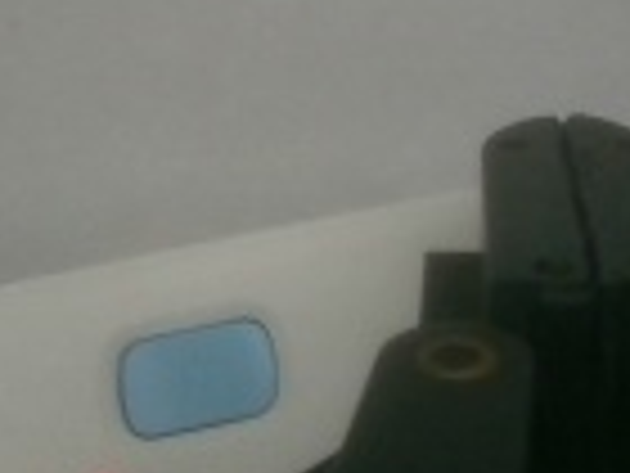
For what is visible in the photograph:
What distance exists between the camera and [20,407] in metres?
0.12

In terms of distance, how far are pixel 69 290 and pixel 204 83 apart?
1.81 inches

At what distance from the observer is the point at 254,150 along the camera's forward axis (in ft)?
0.51

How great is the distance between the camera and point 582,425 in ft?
0.26

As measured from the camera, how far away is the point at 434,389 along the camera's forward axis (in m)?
0.07

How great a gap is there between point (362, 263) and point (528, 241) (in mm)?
38

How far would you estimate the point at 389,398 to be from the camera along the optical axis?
0.07 meters

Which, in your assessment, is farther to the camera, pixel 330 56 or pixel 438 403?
pixel 330 56

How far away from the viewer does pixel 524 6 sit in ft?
0.49

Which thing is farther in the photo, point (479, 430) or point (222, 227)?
point (222, 227)

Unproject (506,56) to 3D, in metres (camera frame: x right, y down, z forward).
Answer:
(0.030, -0.028, 0.150)

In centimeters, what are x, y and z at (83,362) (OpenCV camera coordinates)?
(-2.6, 1.4, 12.2)

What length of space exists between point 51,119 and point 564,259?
10.2cm

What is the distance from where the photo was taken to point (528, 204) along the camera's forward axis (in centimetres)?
8.8

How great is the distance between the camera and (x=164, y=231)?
0.506 feet

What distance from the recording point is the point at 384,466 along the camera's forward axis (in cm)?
6.3

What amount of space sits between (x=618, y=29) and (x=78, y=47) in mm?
86

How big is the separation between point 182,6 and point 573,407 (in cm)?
10.4

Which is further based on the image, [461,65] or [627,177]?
[461,65]

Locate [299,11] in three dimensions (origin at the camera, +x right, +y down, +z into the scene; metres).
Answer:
(-0.002, -0.036, 0.157)

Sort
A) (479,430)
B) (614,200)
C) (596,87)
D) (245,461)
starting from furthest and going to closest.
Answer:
(596,87) → (245,461) → (614,200) → (479,430)

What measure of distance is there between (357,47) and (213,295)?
0.05 metres

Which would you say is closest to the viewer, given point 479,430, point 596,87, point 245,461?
point 479,430
